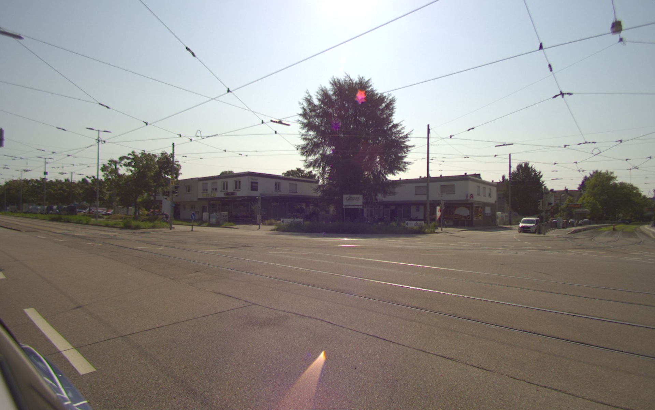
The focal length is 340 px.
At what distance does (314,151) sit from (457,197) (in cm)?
2231

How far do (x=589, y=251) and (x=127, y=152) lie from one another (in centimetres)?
6148

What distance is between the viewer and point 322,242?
58.2 ft

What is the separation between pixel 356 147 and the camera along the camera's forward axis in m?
38.5

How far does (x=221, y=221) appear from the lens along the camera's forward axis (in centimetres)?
3983

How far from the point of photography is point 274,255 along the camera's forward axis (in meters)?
11.7

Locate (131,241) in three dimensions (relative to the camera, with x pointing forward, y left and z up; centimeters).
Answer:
(1643, 923, -175)

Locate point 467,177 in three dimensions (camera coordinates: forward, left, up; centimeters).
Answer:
(4808, -2052, 356)

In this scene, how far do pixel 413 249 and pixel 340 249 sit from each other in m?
3.22

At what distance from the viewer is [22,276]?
717 cm

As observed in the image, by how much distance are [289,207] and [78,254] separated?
138 feet

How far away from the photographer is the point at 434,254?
42.2ft

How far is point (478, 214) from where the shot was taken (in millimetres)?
51309

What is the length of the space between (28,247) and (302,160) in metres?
35.1

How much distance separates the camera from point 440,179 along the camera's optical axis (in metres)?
50.6

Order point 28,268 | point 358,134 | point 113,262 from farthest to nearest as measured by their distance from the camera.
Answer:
point 358,134 > point 113,262 > point 28,268

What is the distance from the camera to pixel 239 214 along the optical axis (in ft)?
168

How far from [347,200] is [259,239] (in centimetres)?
2409

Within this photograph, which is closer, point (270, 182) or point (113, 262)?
point (113, 262)

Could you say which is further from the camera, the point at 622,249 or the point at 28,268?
the point at 622,249

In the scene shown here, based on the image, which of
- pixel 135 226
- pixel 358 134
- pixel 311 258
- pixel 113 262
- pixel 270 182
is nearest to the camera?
pixel 113 262

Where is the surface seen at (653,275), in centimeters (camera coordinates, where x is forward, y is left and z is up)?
(839, -817, -171)

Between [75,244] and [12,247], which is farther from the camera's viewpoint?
[75,244]
